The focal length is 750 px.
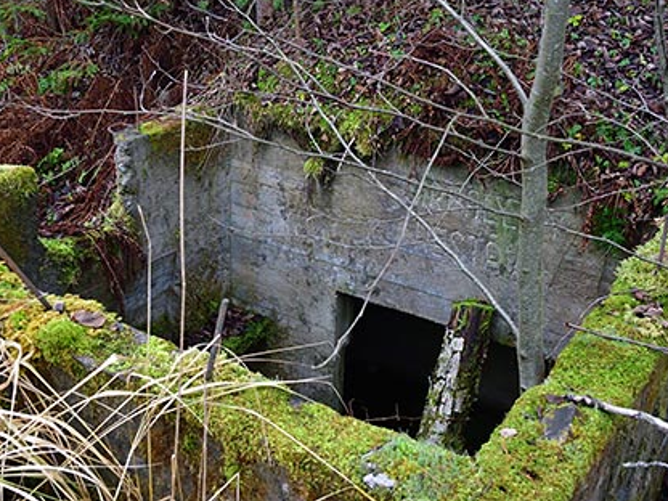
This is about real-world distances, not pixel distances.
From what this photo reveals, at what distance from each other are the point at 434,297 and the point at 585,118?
1.58 metres

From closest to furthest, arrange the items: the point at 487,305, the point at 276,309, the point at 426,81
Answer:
the point at 487,305 < the point at 426,81 < the point at 276,309

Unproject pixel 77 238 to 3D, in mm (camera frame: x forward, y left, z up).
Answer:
(4879, 1713, 81)

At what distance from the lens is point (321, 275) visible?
231 inches

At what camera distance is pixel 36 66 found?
676 centimetres

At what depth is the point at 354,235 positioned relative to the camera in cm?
557

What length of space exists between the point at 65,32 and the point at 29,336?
5.04 meters

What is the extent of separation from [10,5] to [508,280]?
15.3 feet

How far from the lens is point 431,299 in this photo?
18.1 feet

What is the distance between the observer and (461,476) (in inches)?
83.1

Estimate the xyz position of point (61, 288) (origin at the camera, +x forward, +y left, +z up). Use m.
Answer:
(4.67, 1.75, -0.24)

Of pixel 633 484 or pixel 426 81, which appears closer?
pixel 633 484

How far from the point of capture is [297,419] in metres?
2.25

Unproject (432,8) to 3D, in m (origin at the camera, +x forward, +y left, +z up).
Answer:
(5.76, -0.73, 1.82)

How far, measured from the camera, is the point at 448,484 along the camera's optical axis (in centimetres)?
207

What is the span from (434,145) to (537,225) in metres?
2.62

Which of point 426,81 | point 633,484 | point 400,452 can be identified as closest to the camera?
point 400,452

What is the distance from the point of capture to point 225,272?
249 inches

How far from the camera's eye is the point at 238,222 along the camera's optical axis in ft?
20.0

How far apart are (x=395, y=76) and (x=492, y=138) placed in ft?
2.83

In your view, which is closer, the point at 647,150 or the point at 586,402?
the point at 586,402

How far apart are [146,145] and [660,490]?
3902mm

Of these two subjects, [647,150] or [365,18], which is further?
[365,18]
